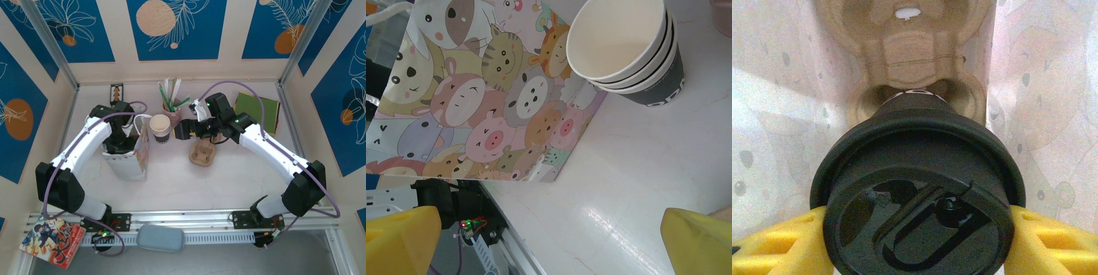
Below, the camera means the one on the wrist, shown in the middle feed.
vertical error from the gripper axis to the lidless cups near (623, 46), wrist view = up: 0.05 m
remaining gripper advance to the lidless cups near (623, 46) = 0.19 m
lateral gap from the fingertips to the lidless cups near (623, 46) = right: 0.08 m
